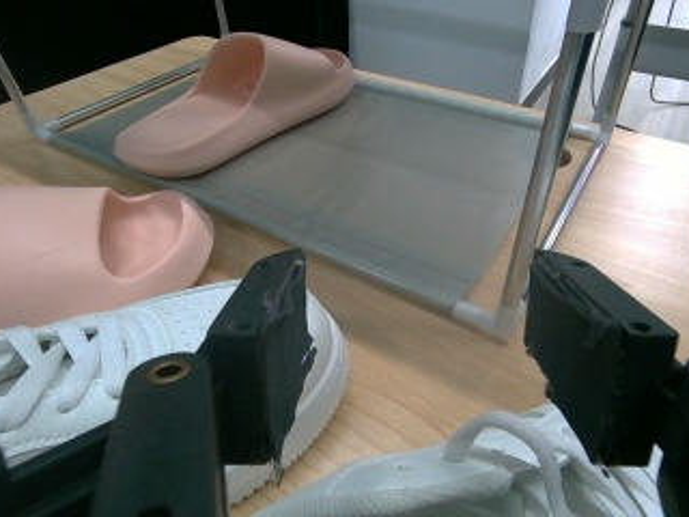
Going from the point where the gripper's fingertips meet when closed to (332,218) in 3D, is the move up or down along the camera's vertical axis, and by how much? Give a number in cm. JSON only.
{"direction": "up", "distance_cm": 3.6}

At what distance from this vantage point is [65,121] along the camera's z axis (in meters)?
0.491

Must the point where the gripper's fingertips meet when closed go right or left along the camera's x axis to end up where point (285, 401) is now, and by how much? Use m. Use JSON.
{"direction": "left", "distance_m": 0.027}

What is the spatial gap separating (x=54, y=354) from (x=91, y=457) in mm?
137

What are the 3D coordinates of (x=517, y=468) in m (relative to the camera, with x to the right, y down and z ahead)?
(0.045, 0.054, 0.118)

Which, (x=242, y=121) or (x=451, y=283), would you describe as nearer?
(x=451, y=283)

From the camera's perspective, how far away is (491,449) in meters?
0.128

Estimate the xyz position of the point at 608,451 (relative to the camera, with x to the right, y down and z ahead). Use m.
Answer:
(0.044, 0.032, 0.074)

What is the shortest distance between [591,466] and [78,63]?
139.7 cm

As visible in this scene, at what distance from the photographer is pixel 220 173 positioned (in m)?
0.407

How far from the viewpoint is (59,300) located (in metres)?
0.251

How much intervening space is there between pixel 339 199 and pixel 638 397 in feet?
1.013

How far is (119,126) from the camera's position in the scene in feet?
1.601

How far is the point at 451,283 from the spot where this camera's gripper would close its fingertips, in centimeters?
18.8

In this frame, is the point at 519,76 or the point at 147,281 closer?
the point at 147,281

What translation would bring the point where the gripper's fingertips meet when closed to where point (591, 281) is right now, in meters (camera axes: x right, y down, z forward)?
(0.030, -0.002, -0.026)

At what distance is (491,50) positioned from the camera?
5.326 feet

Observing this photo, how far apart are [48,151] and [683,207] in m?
0.554

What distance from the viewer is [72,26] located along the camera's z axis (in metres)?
1.158

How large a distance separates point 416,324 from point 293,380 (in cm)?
19.4

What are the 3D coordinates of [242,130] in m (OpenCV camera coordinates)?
(-0.087, -0.111, 0.411)

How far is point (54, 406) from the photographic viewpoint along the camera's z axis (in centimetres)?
16.3

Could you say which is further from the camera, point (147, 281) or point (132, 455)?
point (147, 281)

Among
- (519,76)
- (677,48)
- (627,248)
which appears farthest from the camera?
(519,76)

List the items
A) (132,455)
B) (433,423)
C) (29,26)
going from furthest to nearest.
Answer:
(29,26) → (433,423) → (132,455)

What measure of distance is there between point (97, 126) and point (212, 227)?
25.9 cm

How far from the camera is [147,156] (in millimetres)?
382
